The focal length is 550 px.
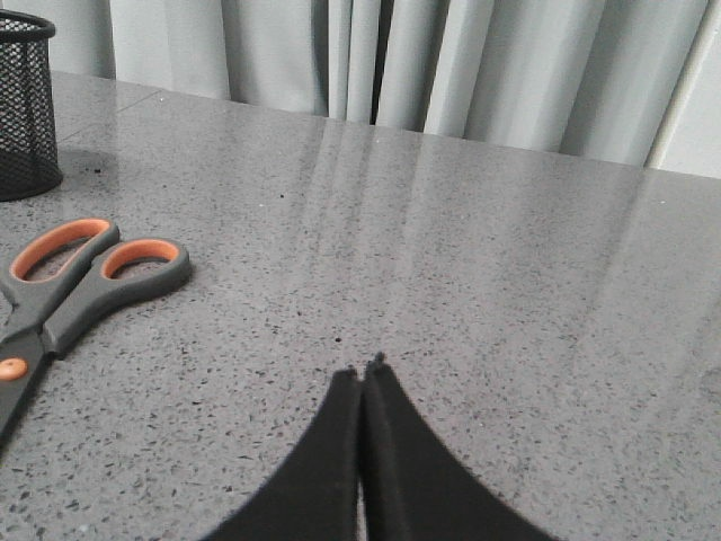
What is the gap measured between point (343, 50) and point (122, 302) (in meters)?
0.456

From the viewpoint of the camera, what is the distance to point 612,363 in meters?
0.276

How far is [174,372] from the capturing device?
0.736 feet

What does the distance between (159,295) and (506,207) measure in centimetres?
29.1

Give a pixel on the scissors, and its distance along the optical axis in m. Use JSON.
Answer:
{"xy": [73, 282], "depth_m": 0.255}

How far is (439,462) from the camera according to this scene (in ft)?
0.253

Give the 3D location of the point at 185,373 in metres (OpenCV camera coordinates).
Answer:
(-0.073, 0.047, 0.225)

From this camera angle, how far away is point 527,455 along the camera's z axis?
0.213 meters

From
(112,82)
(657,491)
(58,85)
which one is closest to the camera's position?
(657,491)

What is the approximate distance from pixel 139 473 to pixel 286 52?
56.3cm

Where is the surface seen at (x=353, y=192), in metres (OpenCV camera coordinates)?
(-0.009, -0.053, 0.435)

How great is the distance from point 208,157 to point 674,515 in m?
0.395

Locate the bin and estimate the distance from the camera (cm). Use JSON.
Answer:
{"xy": [24, 107], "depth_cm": 32.7}

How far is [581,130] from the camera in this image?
66.3cm

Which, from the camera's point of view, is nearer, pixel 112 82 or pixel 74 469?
pixel 74 469

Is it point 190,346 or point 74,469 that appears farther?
point 190,346

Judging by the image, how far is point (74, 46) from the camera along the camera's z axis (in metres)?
0.631

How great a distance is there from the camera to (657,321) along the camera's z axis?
1.049 ft

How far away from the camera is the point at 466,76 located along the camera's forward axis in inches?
24.93
